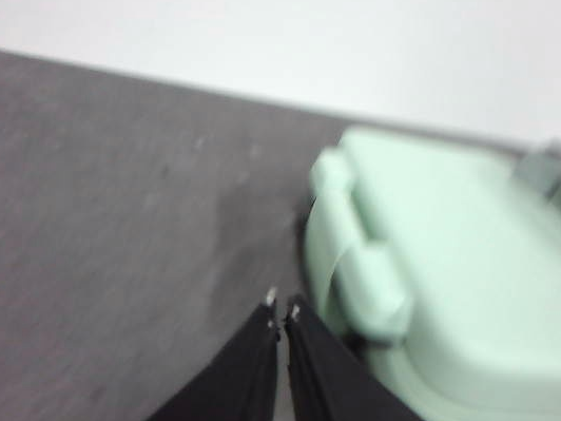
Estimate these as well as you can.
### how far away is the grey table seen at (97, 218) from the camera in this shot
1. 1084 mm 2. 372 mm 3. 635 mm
2

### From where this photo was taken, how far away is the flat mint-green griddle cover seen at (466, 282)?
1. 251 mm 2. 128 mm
1

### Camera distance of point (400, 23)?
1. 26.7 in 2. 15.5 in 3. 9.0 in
1

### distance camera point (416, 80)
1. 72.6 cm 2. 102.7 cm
1

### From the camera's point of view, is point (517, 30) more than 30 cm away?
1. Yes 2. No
1

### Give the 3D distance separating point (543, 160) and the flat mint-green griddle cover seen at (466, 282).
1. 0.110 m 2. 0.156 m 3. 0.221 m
2

